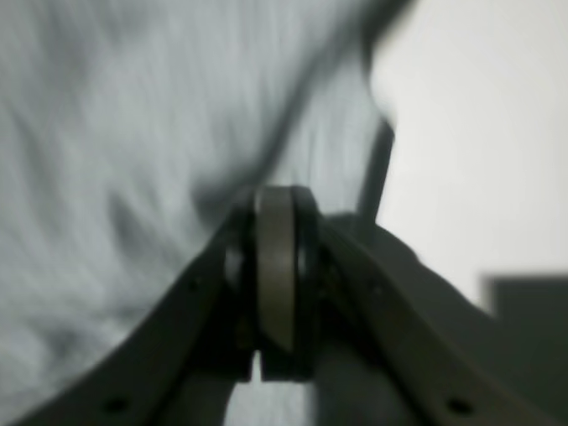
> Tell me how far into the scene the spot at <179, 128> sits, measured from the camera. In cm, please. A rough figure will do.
About 16 centimetres from the camera.
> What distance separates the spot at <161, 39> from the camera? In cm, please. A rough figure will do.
Roughly 17 centimetres from the viewpoint.
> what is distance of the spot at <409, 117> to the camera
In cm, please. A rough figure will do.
Maybe 15 centimetres.
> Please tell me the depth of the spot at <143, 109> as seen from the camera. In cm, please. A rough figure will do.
The camera is 17 centimetres from the spot at <143, 109>.
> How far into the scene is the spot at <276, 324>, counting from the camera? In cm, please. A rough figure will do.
Roughly 9 centimetres.
